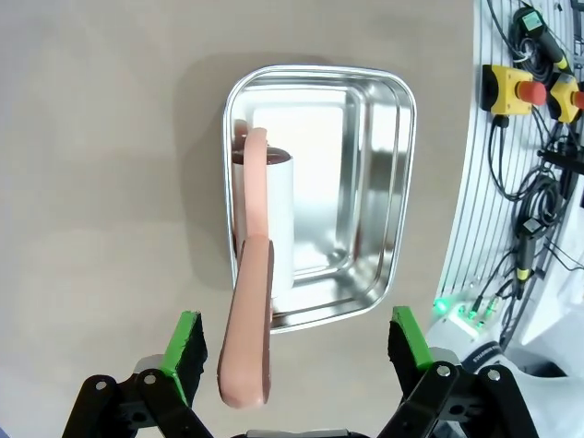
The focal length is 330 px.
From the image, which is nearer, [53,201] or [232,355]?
[232,355]

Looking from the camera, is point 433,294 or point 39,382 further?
point 433,294

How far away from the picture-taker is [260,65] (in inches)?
8.53

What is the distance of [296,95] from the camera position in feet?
0.755

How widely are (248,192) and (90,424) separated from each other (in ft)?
0.470

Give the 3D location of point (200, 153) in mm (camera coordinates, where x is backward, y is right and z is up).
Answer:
(-228, -64, 46)

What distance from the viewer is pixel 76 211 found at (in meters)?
0.211

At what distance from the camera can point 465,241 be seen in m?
0.573

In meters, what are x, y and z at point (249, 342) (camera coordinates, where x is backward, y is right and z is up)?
(-0.122, -0.016, -0.047)

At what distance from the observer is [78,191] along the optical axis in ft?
0.677

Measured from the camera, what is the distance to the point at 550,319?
33.03 inches

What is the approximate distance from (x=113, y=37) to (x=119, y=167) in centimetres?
9.1

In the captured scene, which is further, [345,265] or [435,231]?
[435,231]

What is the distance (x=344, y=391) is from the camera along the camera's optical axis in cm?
39.4

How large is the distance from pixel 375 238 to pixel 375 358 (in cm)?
20.0

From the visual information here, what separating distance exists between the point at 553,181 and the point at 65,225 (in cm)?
85.0

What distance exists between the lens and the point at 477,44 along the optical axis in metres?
0.428
